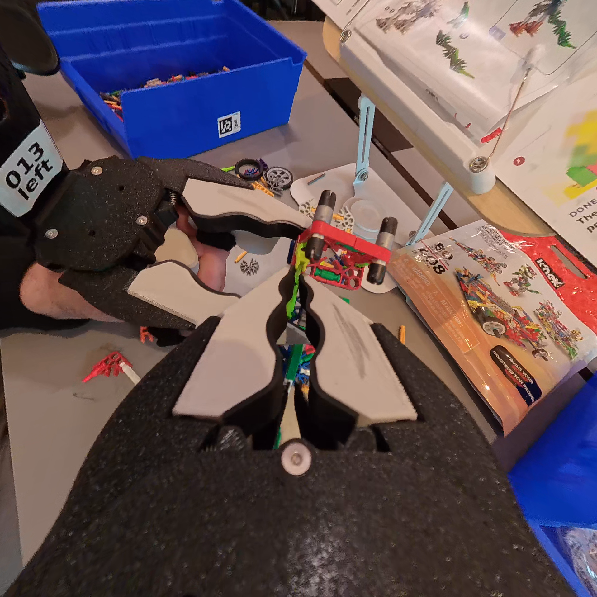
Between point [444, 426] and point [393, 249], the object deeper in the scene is point [393, 249].
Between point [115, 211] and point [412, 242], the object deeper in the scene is point [412, 242].
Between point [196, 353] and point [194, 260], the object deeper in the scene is point [194, 260].
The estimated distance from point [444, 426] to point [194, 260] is 16.4cm.
